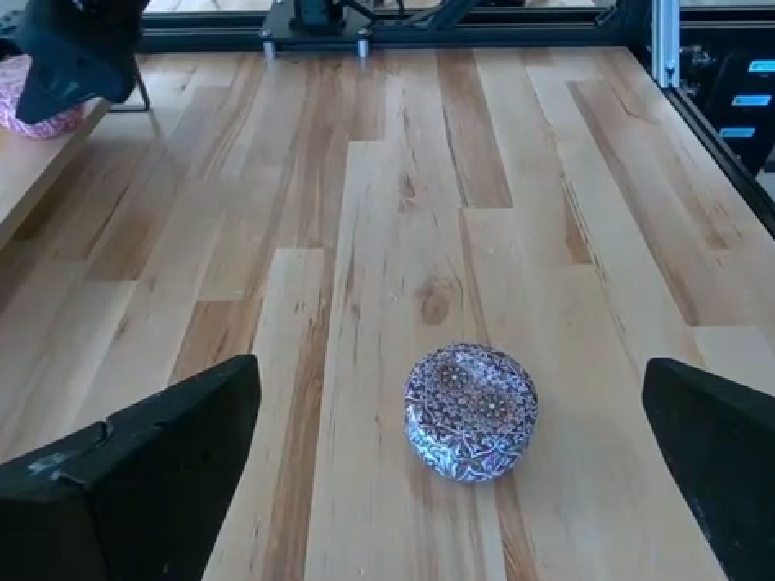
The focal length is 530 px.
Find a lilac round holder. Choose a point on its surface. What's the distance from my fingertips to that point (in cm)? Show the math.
Where the fingertips would meet: at (454, 393), depth ≈ 11.0 cm
Lilac round holder: at (471, 408), depth ≈ 24.2 cm
Forward = object depth - fingertip depth = 24.2 - 11.0 = 13.2 cm
Right of the fingertips ≈ 2.0 cm
Down from the fingertips ≈ 3.0 cm
Straight-line distance = √(forward² + right² + down²) = √(13.2² + 2.0² + 3.0²) = 13.7 cm
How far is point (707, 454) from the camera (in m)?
0.09
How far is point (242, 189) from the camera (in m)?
0.43
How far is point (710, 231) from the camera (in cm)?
39.3
